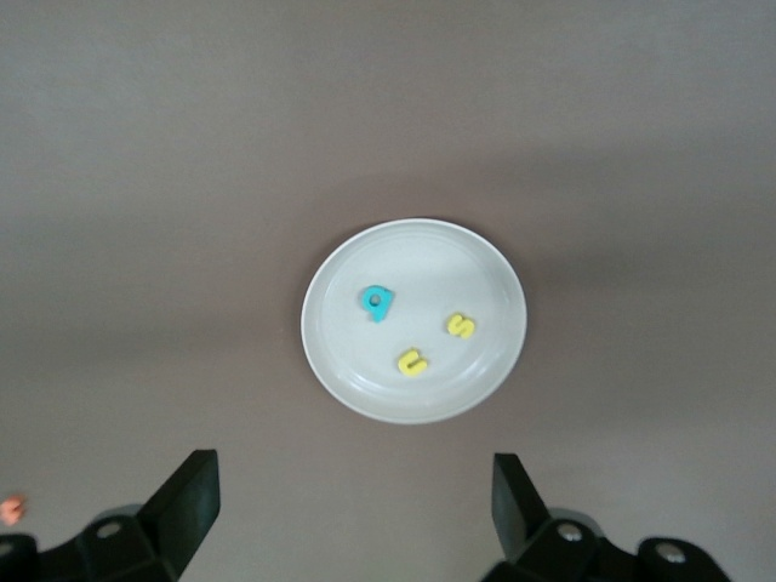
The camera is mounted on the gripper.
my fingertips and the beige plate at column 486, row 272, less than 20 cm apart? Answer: Nope
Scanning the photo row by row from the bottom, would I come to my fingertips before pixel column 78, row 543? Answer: Nope
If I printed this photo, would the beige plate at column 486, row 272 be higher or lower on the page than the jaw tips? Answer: Higher
